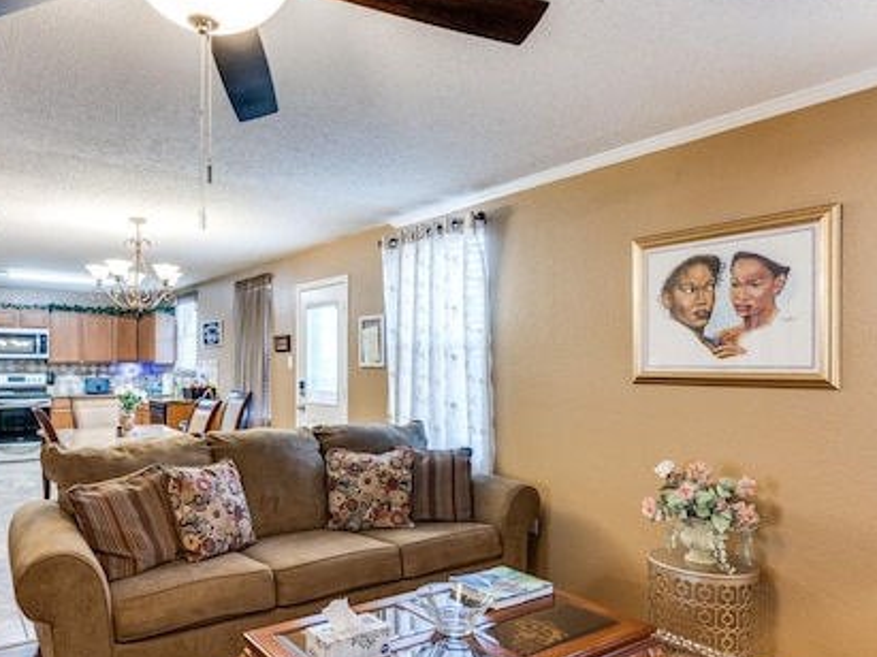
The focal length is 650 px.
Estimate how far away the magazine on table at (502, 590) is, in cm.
246.5
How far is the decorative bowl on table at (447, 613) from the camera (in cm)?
221.9
